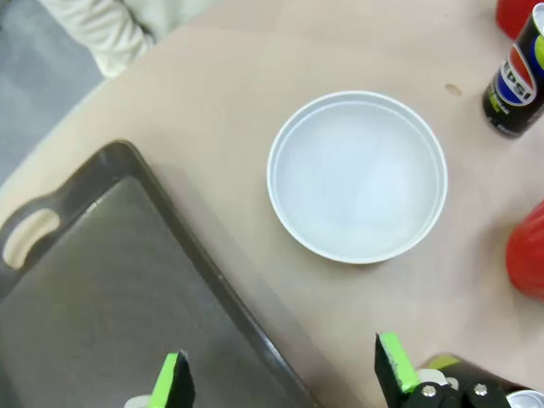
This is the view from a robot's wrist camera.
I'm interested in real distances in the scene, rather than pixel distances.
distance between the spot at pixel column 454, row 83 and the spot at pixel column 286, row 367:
26.4 centimetres
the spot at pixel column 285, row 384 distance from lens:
21.7 centimetres
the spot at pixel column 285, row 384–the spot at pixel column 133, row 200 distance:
18.7 centimetres
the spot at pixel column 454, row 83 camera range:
26.0 centimetres
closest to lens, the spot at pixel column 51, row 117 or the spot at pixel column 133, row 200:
the spot at pixel column 133, row 200
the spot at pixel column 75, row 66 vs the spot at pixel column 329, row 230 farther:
the spot at pixel column 75, row 66
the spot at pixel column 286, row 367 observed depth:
19.7 centimetres
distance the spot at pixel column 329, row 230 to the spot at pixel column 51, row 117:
168.3 centimetres
